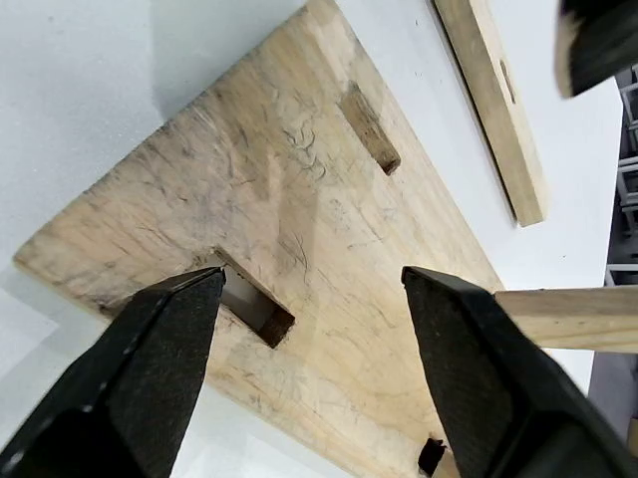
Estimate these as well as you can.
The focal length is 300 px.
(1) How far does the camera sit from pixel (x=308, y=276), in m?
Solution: ~0.123 metres
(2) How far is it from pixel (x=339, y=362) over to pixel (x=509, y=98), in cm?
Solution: ~22.9 centimetres
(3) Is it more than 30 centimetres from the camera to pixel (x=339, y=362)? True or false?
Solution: False
